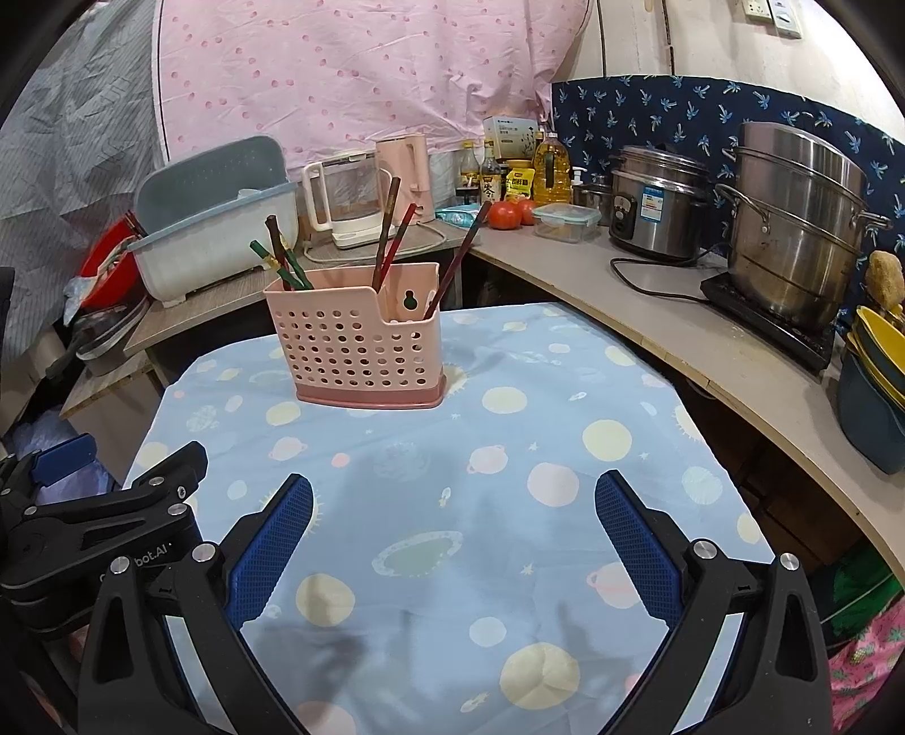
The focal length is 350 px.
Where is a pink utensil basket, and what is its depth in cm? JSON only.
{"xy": [356, 348], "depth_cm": 35.1}
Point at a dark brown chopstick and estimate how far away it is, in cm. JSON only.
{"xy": [485, 207], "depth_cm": 31.3}
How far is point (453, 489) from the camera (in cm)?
30.2
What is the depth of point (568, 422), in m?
0.356
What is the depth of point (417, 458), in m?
0.332
